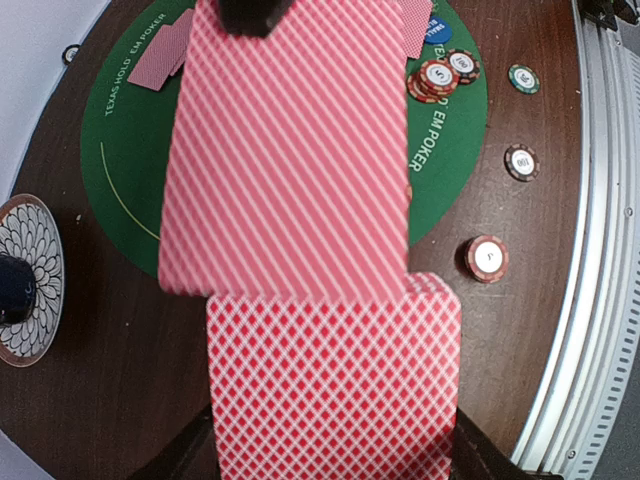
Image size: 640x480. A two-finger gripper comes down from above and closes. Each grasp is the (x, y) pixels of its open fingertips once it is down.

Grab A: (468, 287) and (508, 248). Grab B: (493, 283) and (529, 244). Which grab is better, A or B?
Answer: A

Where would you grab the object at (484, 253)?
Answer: [[475, 226], [490, 294]]

